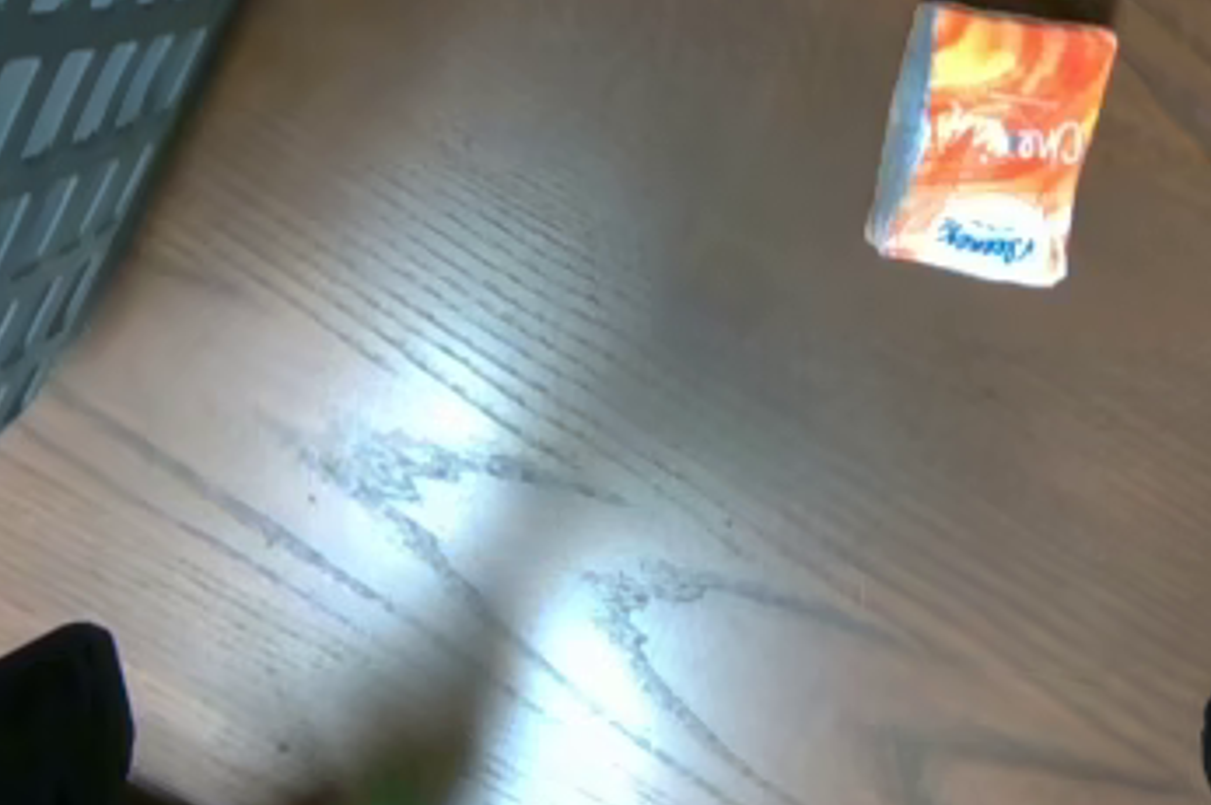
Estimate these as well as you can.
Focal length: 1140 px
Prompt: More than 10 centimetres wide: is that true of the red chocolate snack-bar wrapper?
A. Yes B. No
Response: B

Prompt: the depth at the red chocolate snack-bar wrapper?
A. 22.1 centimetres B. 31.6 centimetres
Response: B

